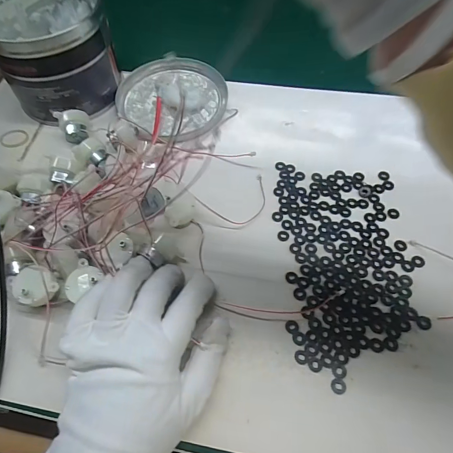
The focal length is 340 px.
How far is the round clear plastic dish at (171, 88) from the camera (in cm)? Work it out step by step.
Endpoints: (115, 99), (228, 99)
Actual size ≈ 13.6 cm
Size in pixels = 228 − 115 = 113 px
Depth = focal length × actual size ÷ size in pixels = 340 × 13.6 ÷ 113 = 40.9 cm
